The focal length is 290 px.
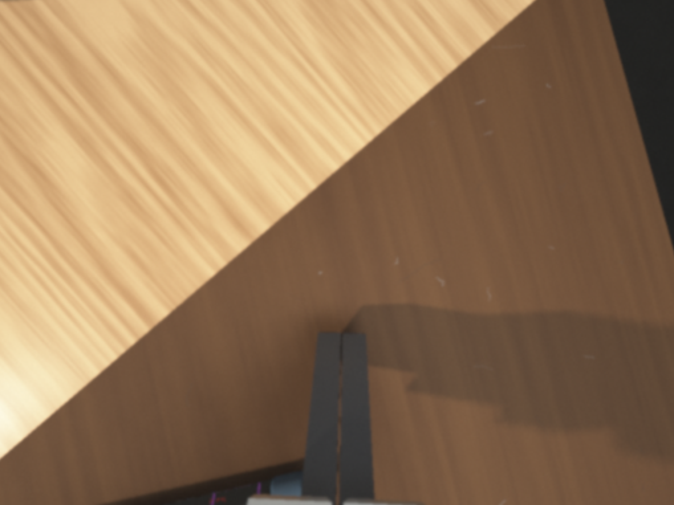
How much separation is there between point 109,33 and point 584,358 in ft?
0.76

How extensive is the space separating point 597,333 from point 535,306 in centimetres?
3.0

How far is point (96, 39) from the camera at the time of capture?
0.12m

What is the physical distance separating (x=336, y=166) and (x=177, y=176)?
6.2 centimetres

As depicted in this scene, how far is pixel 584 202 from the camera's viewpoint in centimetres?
12.7

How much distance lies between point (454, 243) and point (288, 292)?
71 millimetres

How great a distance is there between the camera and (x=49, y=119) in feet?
0.37

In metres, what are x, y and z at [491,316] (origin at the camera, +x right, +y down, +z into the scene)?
(0.063, 0.026, 0.122)

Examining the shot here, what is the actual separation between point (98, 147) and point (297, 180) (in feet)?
0.25

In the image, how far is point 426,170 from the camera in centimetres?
12.2

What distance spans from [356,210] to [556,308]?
94mm

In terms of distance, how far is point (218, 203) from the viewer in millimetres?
115

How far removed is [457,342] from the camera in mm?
120

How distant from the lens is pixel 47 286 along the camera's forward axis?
109 millimetres

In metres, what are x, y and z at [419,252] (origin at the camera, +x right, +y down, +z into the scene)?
(0.034, 0.000, 0.121)

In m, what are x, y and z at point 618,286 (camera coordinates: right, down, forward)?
(0.120, 0.015, 0.126)

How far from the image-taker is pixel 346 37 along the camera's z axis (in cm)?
12.2

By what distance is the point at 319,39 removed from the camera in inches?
4.77
